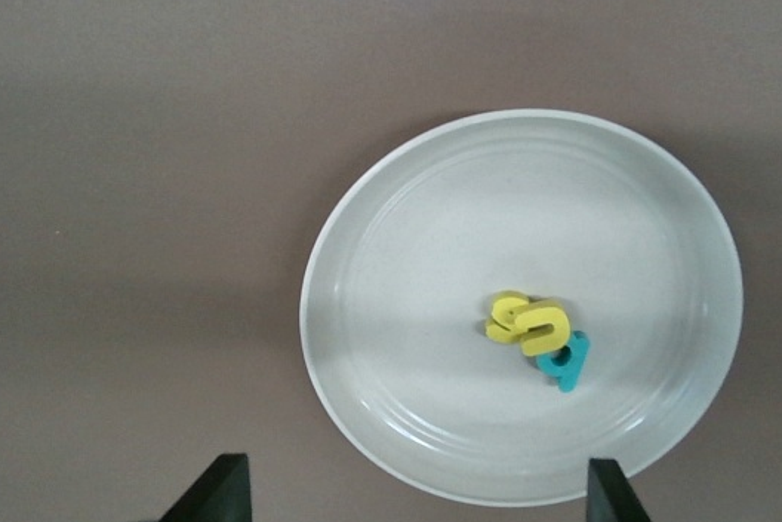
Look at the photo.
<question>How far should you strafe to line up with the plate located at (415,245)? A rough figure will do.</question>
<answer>1 centimeter left</answer>
